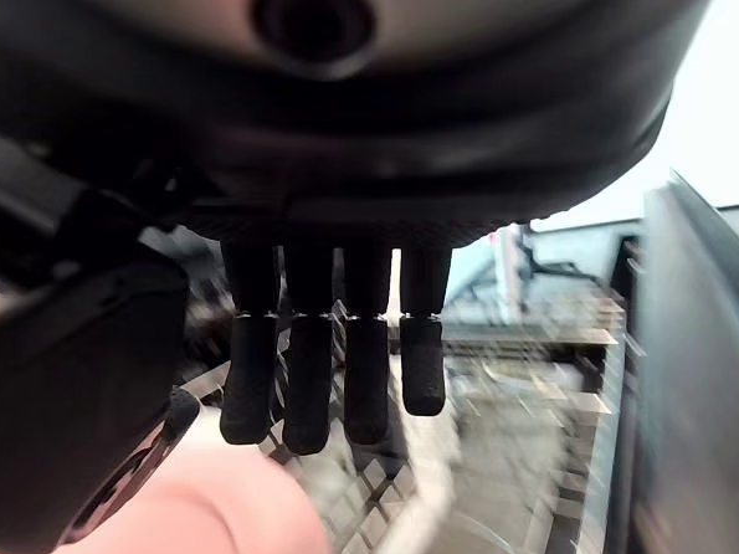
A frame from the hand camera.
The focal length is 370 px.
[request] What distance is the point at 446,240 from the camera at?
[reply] 0.08 metres
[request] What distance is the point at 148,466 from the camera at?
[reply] 0.11 metres
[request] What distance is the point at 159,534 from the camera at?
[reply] 0.17 metres
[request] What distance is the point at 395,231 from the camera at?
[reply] 0.07 metres
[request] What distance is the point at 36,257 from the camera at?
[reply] 0.09 metres
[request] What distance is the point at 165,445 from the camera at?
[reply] 0.11 metres
